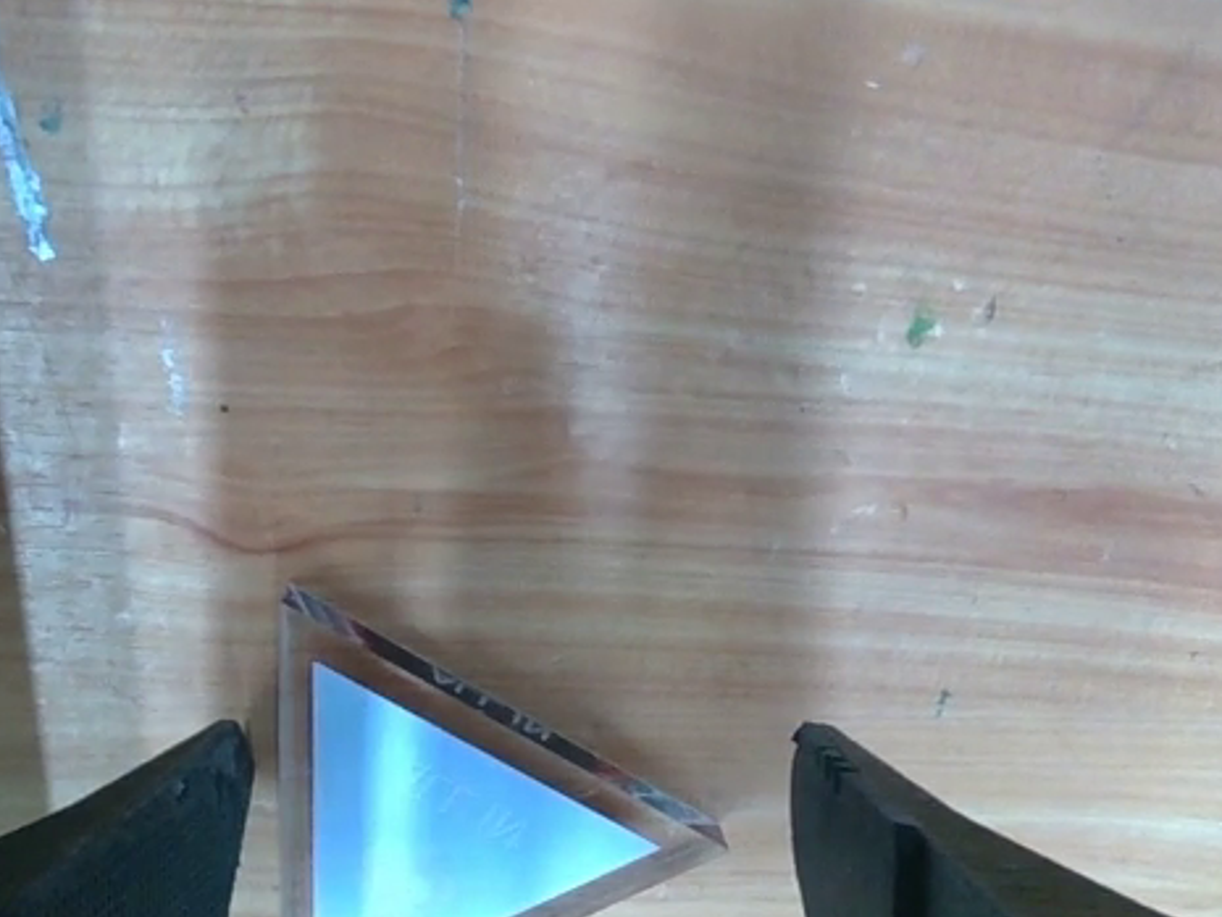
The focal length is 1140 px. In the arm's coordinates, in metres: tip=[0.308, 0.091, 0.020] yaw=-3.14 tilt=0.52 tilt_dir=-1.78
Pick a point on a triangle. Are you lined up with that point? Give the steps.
Triangle: at (474, 834)
Where the gripper would land: (521, 746)
Gap right in the picture ≈ -0.007 m
Gap up in the picture ≈ -0.014 m
Picture right, in the arm's axes = (cos(yaw), sin(yaw)) = (cos(-3.14), sin(-3.14)) = (-1.000, -0.002)
Picture up, in the arm's axes = (-sin(yaw), cos(yaw)) = (0.002, -1.000)
Move = gap right × picture right + gap up × picture up = -0.007 × (-1.000, -0.002) + (-0.014) × (0.002, -1.000) = (0.007, 0.014) m
New position = tip + move = (0.308, 0.091) + (0.007, 0.014) = (0.315, 0.105) m
Length of the move = √(0.007² + 0.014²) = 0.016 m
Lined up (within 0.02 m)? 0.016 < 0.02, so yes
